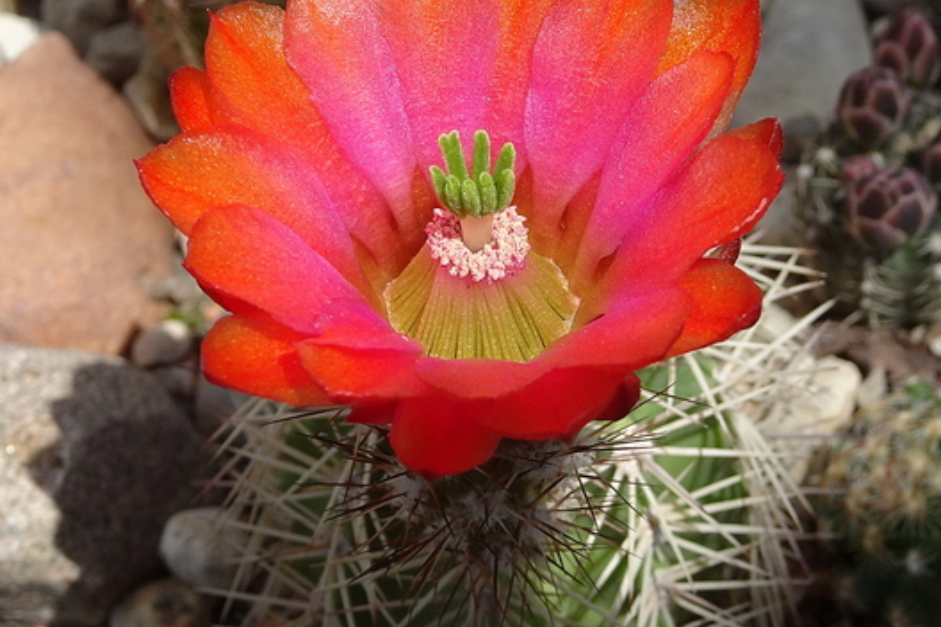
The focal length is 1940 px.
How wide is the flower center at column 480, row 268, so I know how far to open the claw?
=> Looks like 1.6 centimeters.
